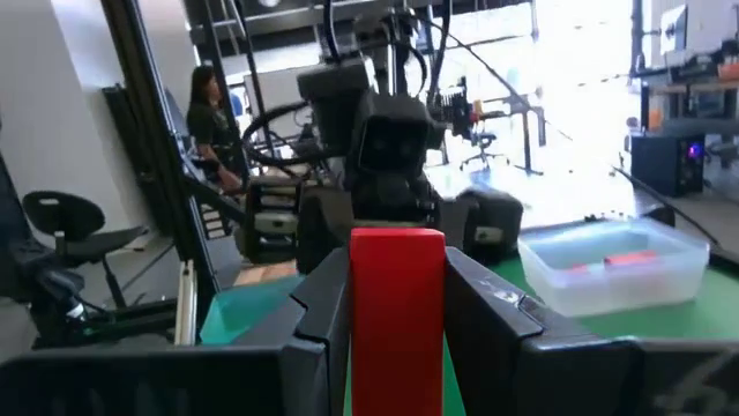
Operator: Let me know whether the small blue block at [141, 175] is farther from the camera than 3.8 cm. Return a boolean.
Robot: I can't tell, because I don't see any small blue block.
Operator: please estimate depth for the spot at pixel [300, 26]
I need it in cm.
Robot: 391.3 cm
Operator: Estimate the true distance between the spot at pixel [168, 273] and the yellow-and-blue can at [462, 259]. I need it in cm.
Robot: I don't see any yellow-and-blue can in this image.
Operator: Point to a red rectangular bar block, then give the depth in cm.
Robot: [396, 312], 9.1 cm
